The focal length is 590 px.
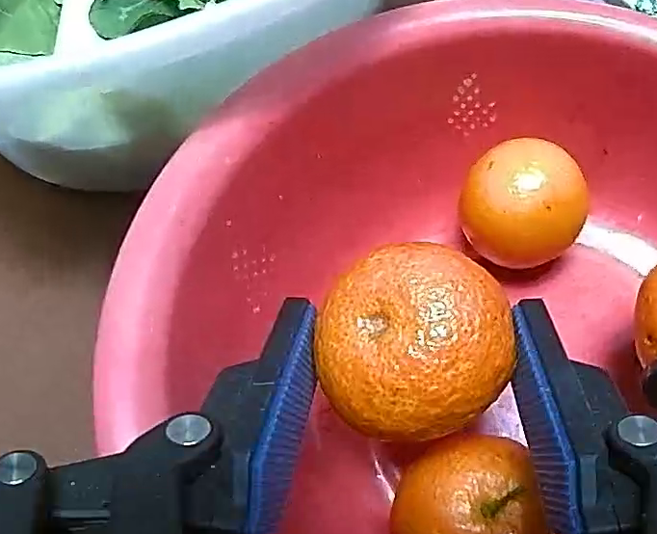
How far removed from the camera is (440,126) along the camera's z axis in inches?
6.26

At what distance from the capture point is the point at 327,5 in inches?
5.31

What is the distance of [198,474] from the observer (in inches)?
3.12

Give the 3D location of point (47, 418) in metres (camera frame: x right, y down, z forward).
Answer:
(-0.084, 0.048, 0.160)

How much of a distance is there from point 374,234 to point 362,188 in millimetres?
14

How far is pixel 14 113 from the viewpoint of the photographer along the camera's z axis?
132mm

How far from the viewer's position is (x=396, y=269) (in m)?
0.110

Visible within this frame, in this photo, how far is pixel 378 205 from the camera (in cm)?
16.2

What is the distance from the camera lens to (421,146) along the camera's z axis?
0.160 m

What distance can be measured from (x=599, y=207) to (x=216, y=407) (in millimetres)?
133

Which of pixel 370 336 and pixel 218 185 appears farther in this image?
pixel 218 185

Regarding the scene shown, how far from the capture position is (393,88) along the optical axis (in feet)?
0.487

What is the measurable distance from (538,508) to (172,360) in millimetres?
78

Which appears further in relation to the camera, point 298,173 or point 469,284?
point 298,173

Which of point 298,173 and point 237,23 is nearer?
point 237,23

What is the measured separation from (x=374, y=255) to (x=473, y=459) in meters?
0.047

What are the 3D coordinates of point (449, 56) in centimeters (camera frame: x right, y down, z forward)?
(3.2, -5.6, 14.8)

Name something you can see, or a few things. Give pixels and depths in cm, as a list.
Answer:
- red bowl [334,145]: 14.7 cm
- mandarin [414,338]: 10.2 cm
